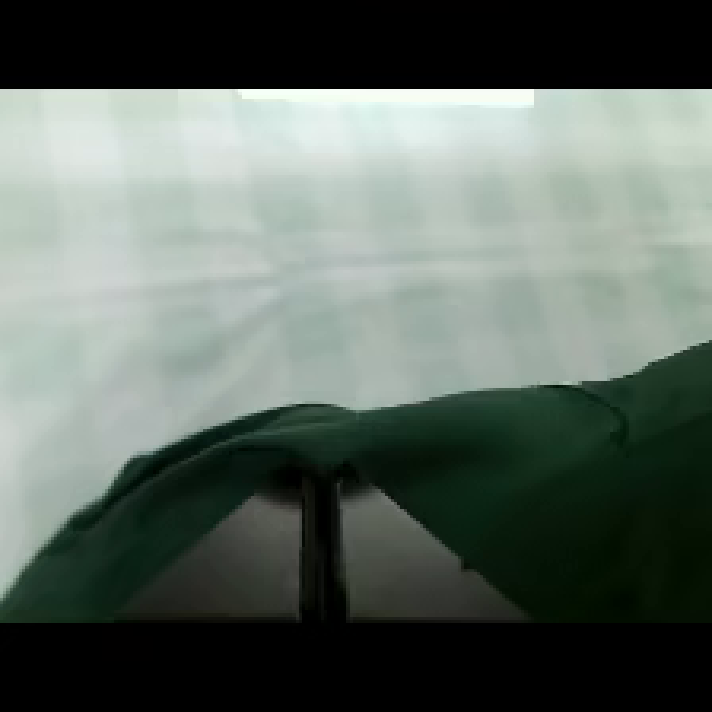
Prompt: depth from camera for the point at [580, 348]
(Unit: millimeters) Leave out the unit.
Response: 530

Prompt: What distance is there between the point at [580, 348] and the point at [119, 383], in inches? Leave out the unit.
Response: 12

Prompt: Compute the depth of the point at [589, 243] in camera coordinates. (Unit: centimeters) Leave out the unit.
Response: 56

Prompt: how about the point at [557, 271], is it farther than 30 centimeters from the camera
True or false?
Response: true

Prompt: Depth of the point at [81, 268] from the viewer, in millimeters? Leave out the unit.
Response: 421

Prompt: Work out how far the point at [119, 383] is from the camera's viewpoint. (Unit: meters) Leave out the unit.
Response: 0.41

